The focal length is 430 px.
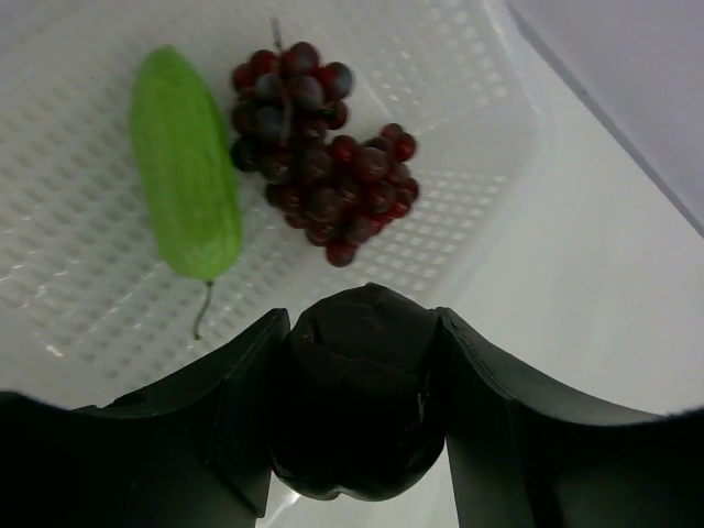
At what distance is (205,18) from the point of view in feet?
0.87

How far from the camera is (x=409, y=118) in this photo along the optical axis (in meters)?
0.33

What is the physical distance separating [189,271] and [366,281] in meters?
0.11

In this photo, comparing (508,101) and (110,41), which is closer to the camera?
(110,41)

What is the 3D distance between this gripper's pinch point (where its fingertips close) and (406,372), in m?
0.04

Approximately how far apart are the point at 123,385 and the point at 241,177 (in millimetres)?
145

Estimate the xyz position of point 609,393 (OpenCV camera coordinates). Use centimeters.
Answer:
(30.8, 15.7, 51.9)

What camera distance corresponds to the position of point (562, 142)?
0.45 m

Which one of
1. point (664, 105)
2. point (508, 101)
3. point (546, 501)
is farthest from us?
point (664, 105)

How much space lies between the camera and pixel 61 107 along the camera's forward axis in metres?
0.23

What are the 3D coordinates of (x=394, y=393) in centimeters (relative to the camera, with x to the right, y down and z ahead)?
(0.9, 3.1, 10.2)

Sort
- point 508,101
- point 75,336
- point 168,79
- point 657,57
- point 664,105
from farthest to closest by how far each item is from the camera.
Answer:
point 664,105
point 657,57
point 508,101
point 75,336
point 168,79

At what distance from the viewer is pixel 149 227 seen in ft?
0.83

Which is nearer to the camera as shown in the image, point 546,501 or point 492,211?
point 546,501

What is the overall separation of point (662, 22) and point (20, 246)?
1.669 feet

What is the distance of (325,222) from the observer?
0.821ft

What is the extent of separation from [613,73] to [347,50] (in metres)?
0.31

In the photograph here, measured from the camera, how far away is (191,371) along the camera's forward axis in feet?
0.30

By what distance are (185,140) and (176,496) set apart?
195 mm

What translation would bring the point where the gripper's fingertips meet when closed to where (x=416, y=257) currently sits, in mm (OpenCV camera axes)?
(36, -23, 121)

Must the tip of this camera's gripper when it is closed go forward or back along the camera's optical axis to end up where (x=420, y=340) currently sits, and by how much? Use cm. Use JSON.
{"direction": "back", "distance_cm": 2.9}

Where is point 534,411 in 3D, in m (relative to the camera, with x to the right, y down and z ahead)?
(0.026, 0.022, 0.062)

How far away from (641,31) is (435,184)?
26.5cm

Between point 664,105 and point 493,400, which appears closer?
point 493,400

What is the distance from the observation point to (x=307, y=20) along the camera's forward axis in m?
0.30

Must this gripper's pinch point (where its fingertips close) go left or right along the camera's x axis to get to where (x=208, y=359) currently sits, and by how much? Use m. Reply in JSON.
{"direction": "left", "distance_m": 0.035}

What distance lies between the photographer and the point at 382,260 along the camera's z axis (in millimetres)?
286
